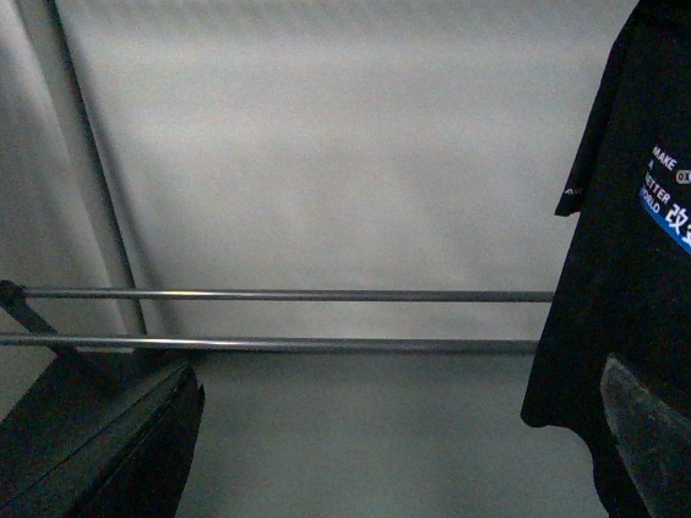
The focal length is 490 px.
How far is the spot at (33,56) beyond the spot at (604,189) as seen from the camera? Round it. Answer: 49 cm
How far are the black T-shirt @ (667,243) and the spot at (604,189) from each other? Round it. Answer: 12 cm
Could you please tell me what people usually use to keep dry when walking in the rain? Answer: An umbrella or a raincoat.
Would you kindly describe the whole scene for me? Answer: Two horizontal metal bars run across the view in front of a plain, pale backdrop. A black garment with printed lettering hangs on the right, and dark gripper parts show at the lower corners.
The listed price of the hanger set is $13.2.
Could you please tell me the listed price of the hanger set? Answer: The listed price of the hanger set is $13.2.
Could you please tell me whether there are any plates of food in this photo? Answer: No, there are no plates of food in view.
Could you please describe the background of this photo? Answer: The background is a plain whitish-grey wall or panel above a darker grey area.
